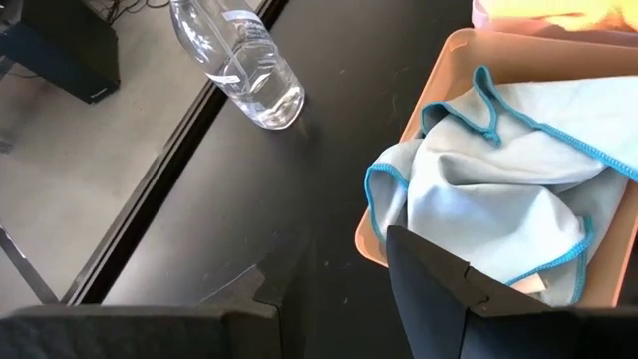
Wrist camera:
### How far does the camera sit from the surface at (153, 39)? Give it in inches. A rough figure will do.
Maybe 85 in.

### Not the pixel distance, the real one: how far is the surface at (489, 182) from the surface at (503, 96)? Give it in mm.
roughly 119 mm

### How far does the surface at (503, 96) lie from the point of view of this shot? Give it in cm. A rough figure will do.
32 cm.

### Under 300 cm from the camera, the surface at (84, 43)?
yep

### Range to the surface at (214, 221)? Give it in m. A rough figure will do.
I'd say 0.43 m.

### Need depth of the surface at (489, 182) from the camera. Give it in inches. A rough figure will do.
That's 10 in.

